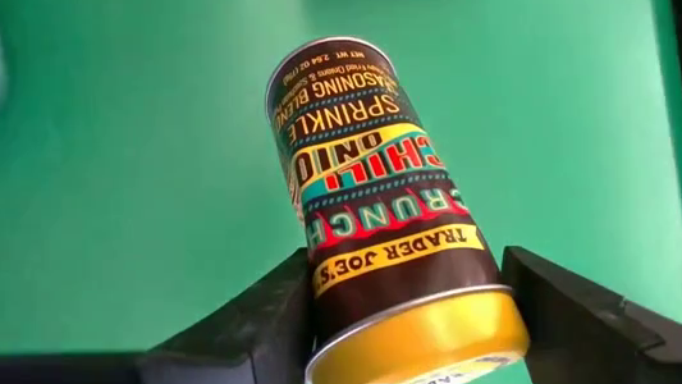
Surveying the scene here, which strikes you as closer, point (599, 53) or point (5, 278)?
point (5, 278)

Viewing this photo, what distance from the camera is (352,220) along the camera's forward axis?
0.093m

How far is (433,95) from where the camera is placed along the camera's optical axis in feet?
0.987

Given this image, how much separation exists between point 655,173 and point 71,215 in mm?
448

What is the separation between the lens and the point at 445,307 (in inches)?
3.11

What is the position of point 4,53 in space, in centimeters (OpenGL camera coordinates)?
(-18.1, 7.5, -23.6)

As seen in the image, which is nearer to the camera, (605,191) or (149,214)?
(149,214)

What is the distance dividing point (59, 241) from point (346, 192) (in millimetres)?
209

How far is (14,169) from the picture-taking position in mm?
233

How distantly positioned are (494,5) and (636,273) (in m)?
0.256

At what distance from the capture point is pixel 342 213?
0.095 metres

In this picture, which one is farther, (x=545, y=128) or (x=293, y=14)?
(x=545, y=128)

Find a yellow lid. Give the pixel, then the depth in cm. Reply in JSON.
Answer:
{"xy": [422, 353], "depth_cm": 7.6}

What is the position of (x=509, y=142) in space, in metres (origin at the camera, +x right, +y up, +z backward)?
(0.131, 0.038, -0.315)

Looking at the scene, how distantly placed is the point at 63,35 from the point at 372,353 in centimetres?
26.1

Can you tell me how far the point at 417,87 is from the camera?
29.8 cm

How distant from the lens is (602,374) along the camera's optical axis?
0.208 feet

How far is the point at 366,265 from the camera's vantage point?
3.39 inches
